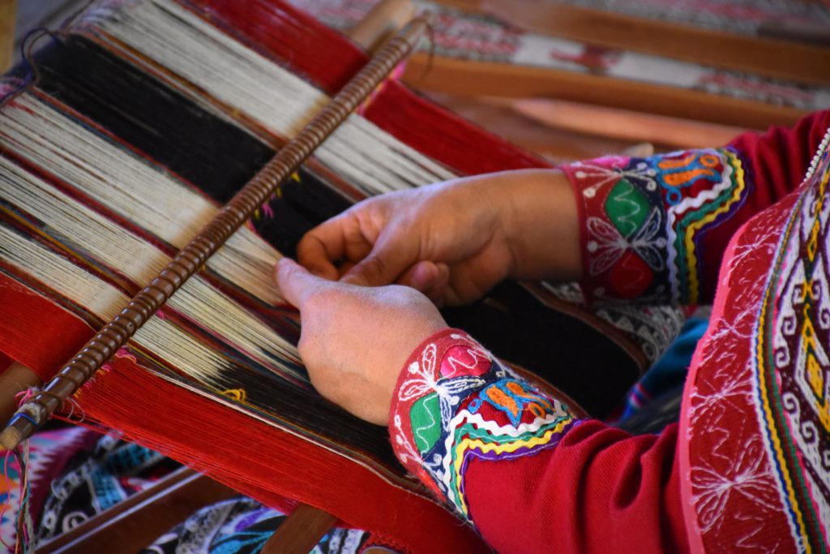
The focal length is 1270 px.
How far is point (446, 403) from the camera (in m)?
0.65
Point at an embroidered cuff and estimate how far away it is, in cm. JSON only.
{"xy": [468, 414], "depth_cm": 63.9}
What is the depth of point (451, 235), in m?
0.77
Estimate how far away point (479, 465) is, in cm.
63.0
